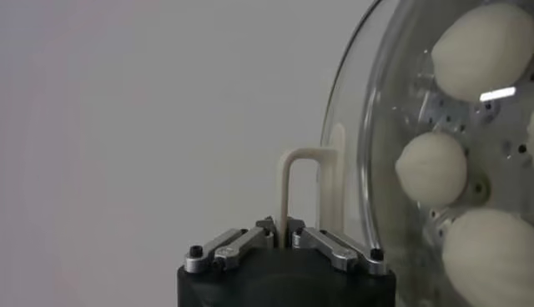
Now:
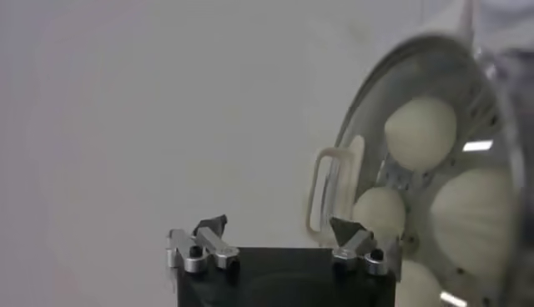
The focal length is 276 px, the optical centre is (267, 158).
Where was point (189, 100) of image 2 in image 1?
[183, 81]
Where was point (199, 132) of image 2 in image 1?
[200, 114]
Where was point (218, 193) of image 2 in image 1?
[231, 178]
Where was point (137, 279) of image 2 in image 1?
[160, 282]
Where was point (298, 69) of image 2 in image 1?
[298, 27]
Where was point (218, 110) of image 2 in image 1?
[216, 87]
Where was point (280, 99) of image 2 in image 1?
[283, 64]
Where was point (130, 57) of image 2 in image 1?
[111, 44]
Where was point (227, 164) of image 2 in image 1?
[236, 145]
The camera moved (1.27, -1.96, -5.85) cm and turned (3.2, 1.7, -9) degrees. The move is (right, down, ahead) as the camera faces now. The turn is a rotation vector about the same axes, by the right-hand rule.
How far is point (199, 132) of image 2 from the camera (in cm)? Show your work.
Same point in image 1: (200, 114)
Lens distortion: small
Corrected for the turn = (200, 114) rotated by (-3.2, -1.7, 9) degrees = (198, 119)
Disparity in y = 119 − 132 = -13 px
Pixels from centre = 119 − 158 = -39 px
Depth = (focal length × move down − pixels from centre × move ahead) / disparity = (276 × (-1.96) − (-39) × (-5.85)) / (-13) = (-540.96 − 228.15) / (-13) = -769.11 / (-13) = 59.2 cm
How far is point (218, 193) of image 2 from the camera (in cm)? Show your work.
Same point in image 1: (231, 178)
Lens distortion: small
Corrected for the turn = (231, 178) rotated by (-3.2, -1.7, 9) degrees = (219, 187)
Disparity in y = 187 − 193 = -6 px, too small to triangulate
Depth by eye ≈ 56.9 cm
